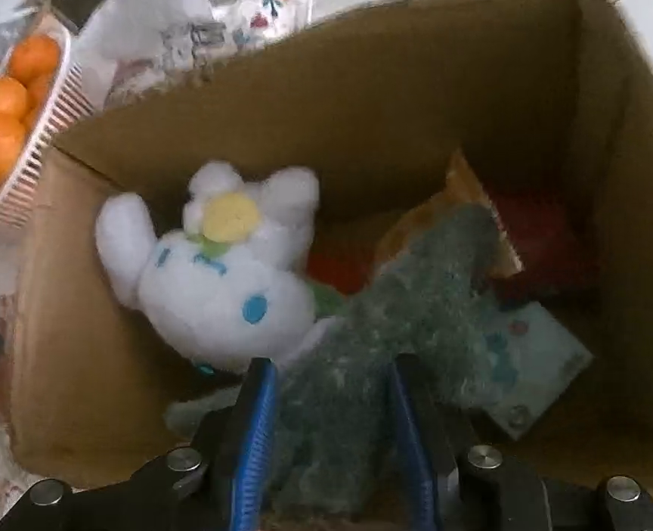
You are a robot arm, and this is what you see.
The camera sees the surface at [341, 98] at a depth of 167 mm.
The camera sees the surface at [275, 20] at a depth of 304 mm.
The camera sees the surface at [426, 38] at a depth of 136 mm.
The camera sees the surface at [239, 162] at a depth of 208 mm.
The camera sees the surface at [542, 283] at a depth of 192 mm.
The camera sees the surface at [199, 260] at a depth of 190 mm.
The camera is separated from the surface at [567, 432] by 187 mm.
